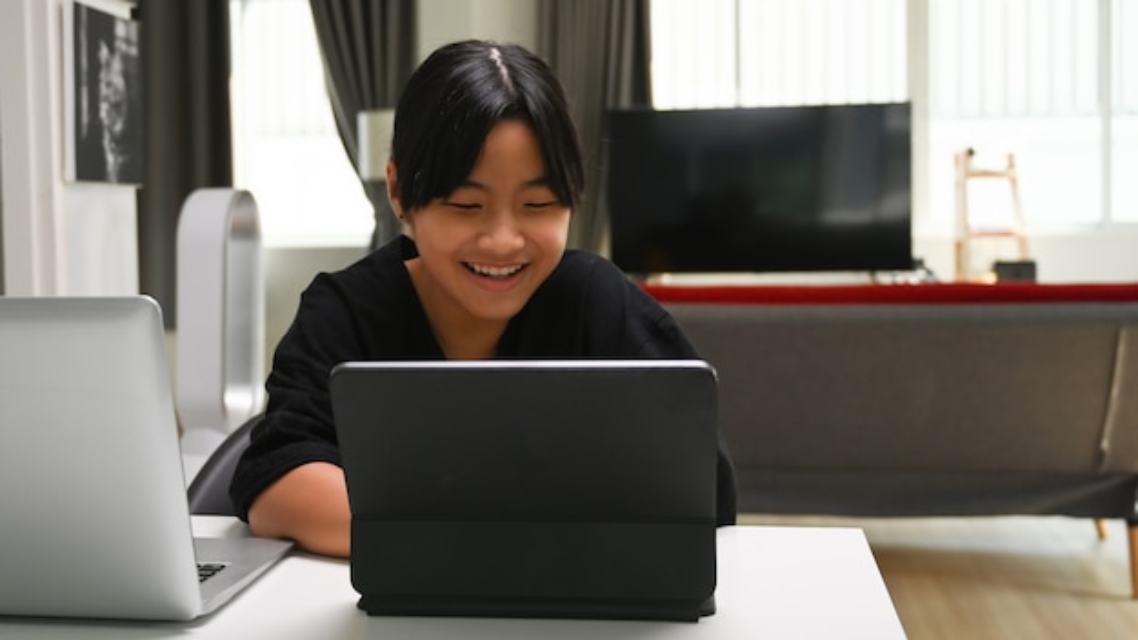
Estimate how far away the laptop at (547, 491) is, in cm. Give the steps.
Endpoints: (347, 491), (715, 491)
Actual span ≈ 23.5 cm
Span in the image = 715 − 347 = 368 px
Focal length ≈ 1350 px
Distance = focal length × actual span ÷ span in the image = 1350 × 23.5 ÷ 368 = 86.2 cm
